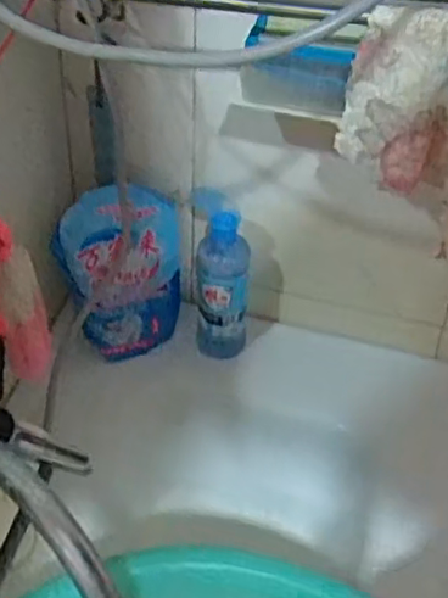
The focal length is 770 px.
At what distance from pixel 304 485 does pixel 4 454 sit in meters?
0.415

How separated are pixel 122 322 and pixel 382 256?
0.256 metres

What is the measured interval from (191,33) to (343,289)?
0.297m

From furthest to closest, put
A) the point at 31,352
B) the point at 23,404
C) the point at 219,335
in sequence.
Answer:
1. the point at 219,335
2. the point at 23,404
3. the point at 31,352

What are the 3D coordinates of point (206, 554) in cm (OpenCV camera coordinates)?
(-1.4, 15.8, 52.0)

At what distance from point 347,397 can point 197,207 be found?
0.230 m

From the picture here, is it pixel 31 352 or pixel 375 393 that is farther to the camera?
pixel 375 393

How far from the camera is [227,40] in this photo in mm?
637

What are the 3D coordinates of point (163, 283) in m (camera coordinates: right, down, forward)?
(-0.061, -0.017, 0.765)

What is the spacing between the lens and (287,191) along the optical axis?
28.53 inches

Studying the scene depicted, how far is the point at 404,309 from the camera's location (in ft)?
2.557

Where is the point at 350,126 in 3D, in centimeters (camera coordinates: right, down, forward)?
(9.0, -12.6, 55.7)

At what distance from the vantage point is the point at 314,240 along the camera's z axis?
755 mm

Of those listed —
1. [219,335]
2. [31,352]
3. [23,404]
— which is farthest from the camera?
[219,335]

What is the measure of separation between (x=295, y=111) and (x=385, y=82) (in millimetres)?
85

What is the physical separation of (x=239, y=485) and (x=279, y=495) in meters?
0.038

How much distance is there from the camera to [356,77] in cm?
52.9

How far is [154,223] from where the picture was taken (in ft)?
2.401

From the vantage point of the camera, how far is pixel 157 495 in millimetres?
789

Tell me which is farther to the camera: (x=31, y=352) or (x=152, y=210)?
(x=152, y=210)

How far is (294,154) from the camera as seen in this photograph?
692 mm

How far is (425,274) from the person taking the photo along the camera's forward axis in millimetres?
748
